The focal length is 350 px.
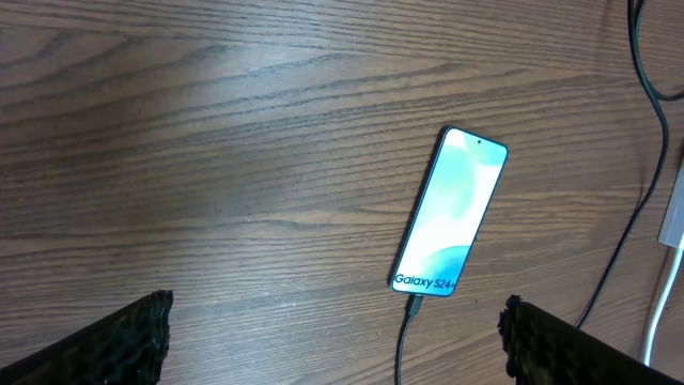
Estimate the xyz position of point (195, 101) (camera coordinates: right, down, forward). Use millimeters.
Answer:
(-98, -61, 229)

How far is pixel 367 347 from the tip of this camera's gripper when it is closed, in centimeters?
27.3

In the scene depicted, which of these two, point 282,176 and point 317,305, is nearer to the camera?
point 282,176

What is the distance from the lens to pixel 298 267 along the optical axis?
0.952 feet

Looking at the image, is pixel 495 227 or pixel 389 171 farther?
pixel 495 227

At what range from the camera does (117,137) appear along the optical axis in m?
0.219

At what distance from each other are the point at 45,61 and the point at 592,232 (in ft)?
1.742

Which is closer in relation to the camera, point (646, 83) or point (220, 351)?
point (220, 351)

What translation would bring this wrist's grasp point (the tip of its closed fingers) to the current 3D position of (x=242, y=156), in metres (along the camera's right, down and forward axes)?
(-0.071, -0.060, 0.154)

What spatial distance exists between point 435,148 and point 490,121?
0.200 feet

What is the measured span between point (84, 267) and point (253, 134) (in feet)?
0.480

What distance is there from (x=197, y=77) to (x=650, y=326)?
66.9 cm

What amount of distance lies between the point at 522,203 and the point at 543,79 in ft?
0.403

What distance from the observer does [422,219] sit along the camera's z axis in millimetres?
311

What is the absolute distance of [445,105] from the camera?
29.5 cm

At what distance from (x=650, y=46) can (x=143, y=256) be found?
516 millimetres

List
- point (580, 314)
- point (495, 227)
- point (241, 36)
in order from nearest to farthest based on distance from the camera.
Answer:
point (241, 36) < point (495, 227) < point (580, 314)

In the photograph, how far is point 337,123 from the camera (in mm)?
267

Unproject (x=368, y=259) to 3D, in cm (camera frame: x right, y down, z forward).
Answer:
(2.3, 5.9, 31.2)

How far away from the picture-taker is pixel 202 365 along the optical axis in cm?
28.5

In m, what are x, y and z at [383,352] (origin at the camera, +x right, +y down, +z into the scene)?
(0.041, 0.161, 0.350)

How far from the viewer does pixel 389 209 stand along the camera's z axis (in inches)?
12.00

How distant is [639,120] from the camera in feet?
1.266

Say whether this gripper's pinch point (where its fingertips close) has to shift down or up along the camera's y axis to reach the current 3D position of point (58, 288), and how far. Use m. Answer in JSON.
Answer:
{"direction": "down", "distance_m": 0.030}

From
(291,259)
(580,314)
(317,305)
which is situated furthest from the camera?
(580,314)

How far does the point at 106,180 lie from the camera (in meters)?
0.224

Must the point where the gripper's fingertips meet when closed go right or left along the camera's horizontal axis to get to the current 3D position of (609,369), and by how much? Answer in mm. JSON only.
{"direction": "right", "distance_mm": 50}
